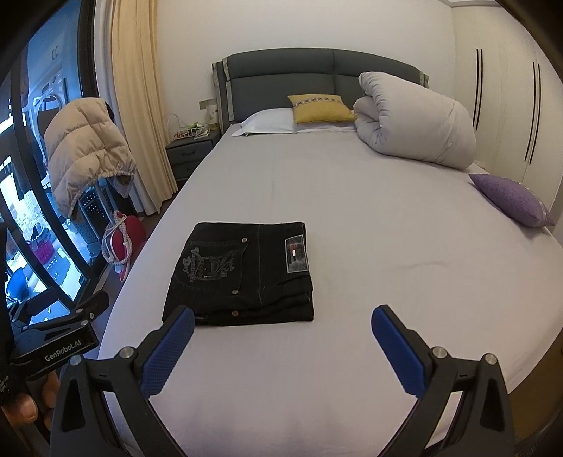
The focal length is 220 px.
What distance separates the point at (314,151) from the camera, in cm? Reply in plain English.

The point at (314,151) is at a depth of 105.0 centimeters.

what depth is the point at (444,258) at
Report lengths in cm. Reply in plain English.

The image puts the point at (444,258) at a depth of 45.7 centimeters.

dist the point at (444,258) to the point at (334,322), in cm? Reply in plain English.

Taking depth into account, the point at (444,258) and the point at (334,322) are 36.6 centimeters apart.

